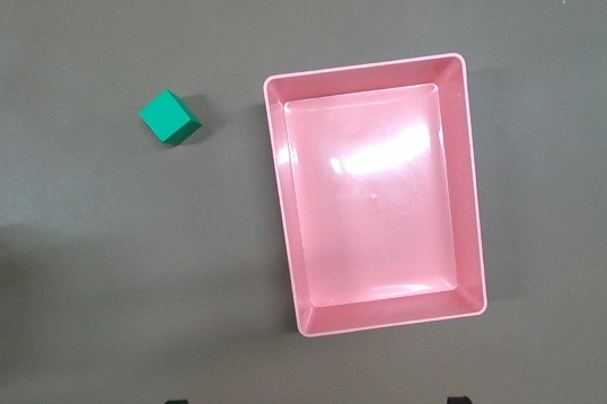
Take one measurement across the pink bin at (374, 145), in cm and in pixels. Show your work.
True size ~ 31.9 cm
Edges: (363, 65), (395, 324)
Size in pixels = sqrt((395 - 363)**2 + (324 - 65)**2) = 261 px
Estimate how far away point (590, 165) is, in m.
0.62
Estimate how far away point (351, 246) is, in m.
0.63
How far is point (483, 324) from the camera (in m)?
0.65
